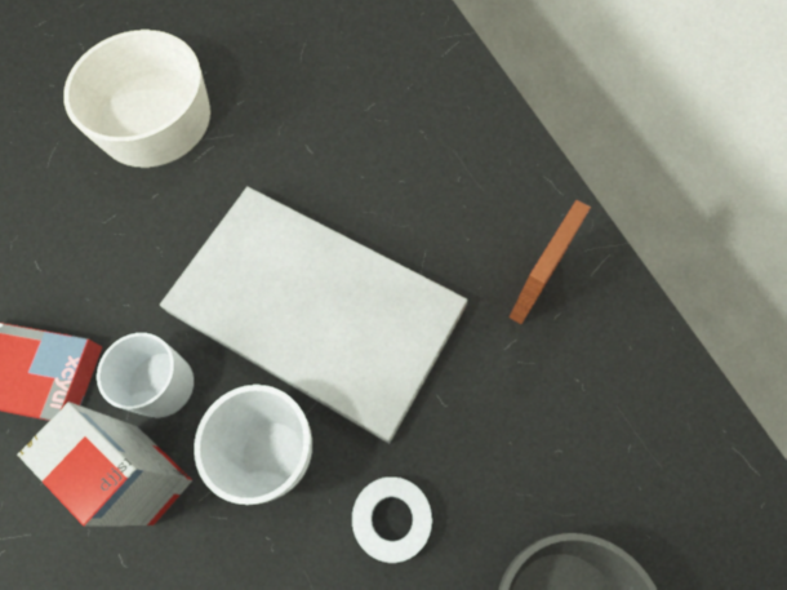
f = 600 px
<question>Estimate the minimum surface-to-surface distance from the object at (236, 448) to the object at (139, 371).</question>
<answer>4.6 cm.</answer>
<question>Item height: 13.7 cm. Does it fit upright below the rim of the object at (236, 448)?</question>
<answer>Nope.</answer>
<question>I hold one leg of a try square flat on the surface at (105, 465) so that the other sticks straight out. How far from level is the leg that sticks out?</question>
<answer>90 degrees.</answer>
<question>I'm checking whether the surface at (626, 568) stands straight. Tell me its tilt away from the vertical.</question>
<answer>8 degrees.</answer>
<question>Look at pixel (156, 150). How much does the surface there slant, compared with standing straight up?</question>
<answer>7 degrees.</answer>
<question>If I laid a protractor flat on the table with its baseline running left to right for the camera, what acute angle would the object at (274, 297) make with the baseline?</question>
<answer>30 degrees.</answer>
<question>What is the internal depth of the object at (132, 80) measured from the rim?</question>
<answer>5.0 cm.</answer>
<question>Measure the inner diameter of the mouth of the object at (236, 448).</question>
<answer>7.3 cm.</answer>
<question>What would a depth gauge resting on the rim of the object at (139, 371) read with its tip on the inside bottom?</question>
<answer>5.0 cm.</answer>
